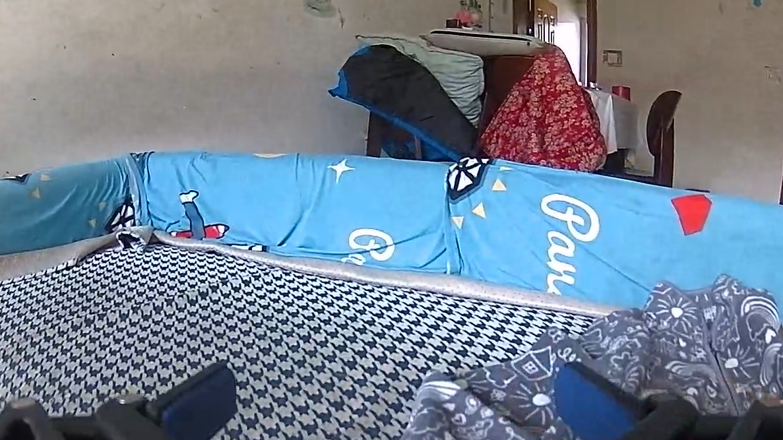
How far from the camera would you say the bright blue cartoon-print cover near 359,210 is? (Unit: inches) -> 29.9 inches.
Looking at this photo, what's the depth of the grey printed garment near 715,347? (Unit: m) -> 0.475 metres.
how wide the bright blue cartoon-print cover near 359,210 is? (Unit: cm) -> 16.9 centimetres.
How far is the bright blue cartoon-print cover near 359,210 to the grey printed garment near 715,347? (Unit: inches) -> 21.3 inches.
